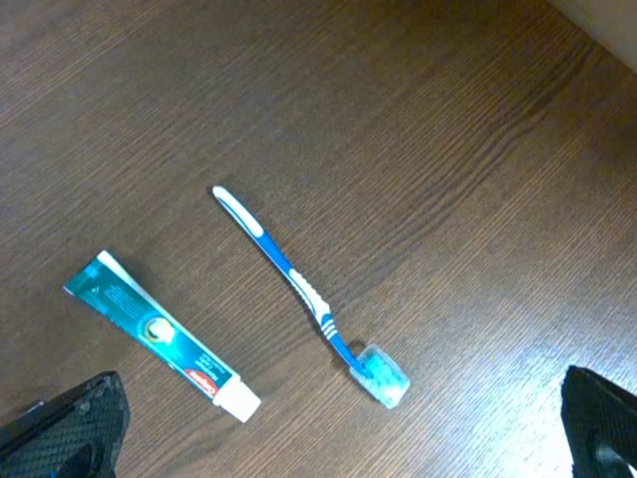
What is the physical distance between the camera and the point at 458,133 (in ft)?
1.08

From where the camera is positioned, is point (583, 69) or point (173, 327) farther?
point (583, 69)

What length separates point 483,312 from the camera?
0.30 metres

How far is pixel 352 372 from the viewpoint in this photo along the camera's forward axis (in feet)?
0.91

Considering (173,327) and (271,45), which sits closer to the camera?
(173,327)

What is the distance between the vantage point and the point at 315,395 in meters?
0.28

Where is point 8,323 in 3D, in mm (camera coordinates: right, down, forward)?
(-203, 55, 287)

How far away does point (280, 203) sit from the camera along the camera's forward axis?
0.31 m

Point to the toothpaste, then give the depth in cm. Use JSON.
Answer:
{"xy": [161, 336], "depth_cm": 27.0}

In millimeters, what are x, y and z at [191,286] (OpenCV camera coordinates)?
(-86, 32, 296)

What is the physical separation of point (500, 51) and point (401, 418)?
299 millimetres

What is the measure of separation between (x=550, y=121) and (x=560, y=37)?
83 mm

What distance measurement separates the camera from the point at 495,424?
0.911 ft

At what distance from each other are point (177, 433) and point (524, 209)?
0.29 meters

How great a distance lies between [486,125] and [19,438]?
1.120ft

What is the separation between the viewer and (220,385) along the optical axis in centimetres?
26.2

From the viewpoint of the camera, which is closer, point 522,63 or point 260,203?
point 260,203

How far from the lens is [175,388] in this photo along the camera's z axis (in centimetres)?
27.9

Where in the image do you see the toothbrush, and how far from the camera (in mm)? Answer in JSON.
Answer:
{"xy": [303, 291], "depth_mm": 288}
